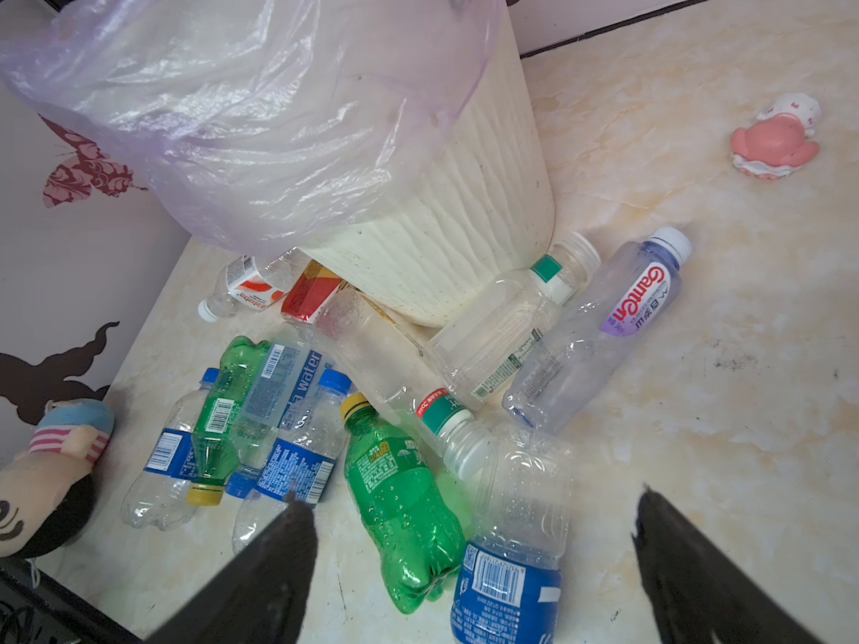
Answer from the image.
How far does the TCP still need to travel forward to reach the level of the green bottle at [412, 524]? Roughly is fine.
~12 centimetres
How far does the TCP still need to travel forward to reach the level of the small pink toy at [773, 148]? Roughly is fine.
~27 centimetres
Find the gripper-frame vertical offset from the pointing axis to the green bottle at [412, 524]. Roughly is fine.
17 centimetres down
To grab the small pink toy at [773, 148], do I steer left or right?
right
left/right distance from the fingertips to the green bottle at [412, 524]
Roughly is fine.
5 centimetres left
